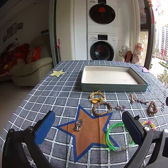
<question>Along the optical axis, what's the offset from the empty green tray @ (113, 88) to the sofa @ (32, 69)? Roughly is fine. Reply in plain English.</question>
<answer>The sofa @ (32, 69) sits deeper in the scene than the empty green tray @ (113, 88), by 744 millimetres.</answer>
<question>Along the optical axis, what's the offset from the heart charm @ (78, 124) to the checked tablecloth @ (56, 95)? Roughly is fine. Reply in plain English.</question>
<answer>The checked tablecloth @ (56, 95) sits deeper in the scene than the heart charm @ (78, 124), by 108 millimetres.</answer>
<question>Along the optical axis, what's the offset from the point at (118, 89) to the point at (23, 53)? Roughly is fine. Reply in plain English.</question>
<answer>The point at (23, 53) sits deeper in the scene than the point at (118, 89), by 1239 millimetres.</answer>
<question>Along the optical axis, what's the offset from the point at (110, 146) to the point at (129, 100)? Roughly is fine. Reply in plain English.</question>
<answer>The point at (129, 100) sits deeper in the scene than the point at (110, 146), by 125 millimetres.</answer>
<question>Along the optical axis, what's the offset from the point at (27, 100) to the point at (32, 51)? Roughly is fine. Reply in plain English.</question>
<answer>The point at (32, 51) sits deeper in the scene than the point at (27, 100), by 1126 millimetres.</answer>
